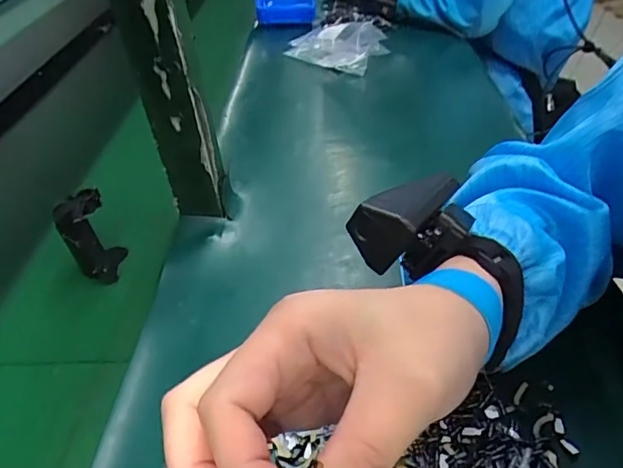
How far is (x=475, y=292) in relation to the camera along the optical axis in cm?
21.7

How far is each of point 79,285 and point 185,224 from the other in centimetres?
10.2

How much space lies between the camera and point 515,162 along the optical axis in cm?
30.3

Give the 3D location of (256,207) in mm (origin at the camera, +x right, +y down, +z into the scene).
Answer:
(-53, -26, 490)

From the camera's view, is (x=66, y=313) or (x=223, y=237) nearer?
(x=66, y=313)

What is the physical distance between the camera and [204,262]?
0.428 meters

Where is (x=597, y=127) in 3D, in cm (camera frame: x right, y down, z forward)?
(16.6, -6.2, 29.3)

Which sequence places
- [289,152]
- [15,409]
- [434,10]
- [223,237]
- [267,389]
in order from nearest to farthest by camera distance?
[267,389] → [15,409] → [223,237] → [289,152] → [434,10]

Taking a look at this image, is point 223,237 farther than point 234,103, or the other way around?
point 234,103

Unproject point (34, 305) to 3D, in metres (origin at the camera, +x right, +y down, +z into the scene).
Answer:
(-0.225, 0.058, 0.413)

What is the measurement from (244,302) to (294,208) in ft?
0.419

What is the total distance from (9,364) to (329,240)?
0.877 feet

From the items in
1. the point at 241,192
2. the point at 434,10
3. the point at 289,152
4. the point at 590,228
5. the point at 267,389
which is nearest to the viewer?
the point at 267,389

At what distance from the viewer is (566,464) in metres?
0.287

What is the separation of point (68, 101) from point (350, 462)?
24.79 inches

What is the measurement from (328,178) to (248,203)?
0.091m

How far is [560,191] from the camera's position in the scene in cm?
29.2

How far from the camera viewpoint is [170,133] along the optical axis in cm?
41.2

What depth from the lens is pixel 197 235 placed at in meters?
0.450

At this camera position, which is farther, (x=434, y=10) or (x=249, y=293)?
(x=434, y=10)

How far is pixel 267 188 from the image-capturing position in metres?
0.512

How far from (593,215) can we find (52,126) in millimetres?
624

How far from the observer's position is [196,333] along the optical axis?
36.8 cm
